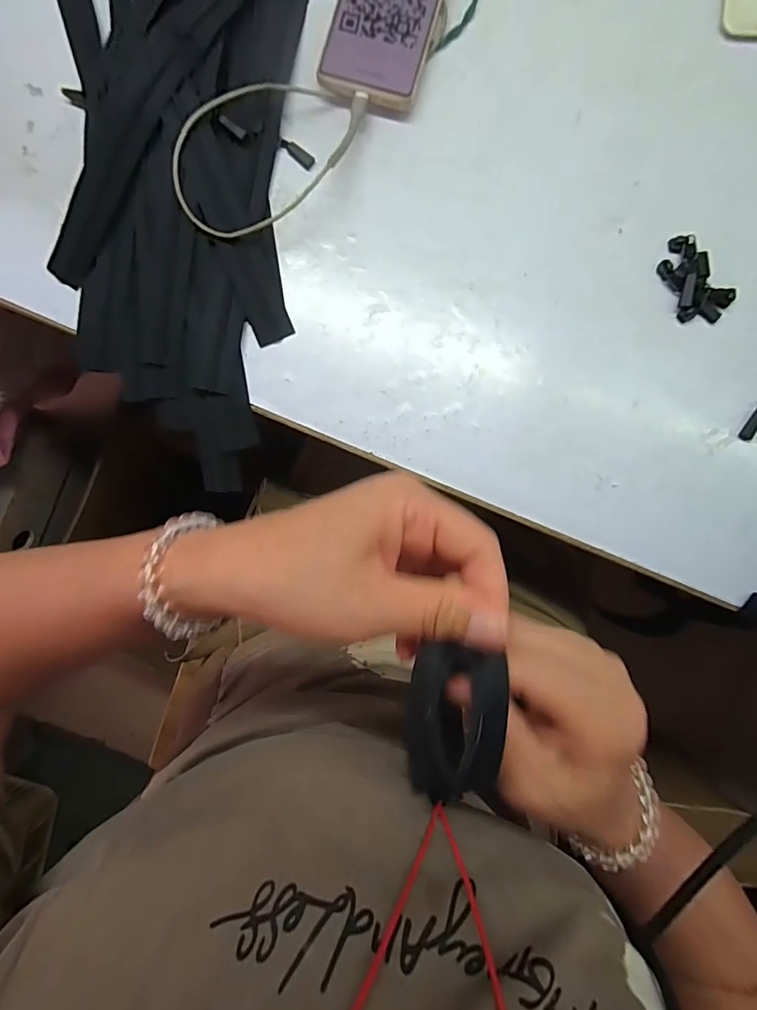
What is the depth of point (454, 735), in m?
0.18
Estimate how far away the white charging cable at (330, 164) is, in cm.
36.9
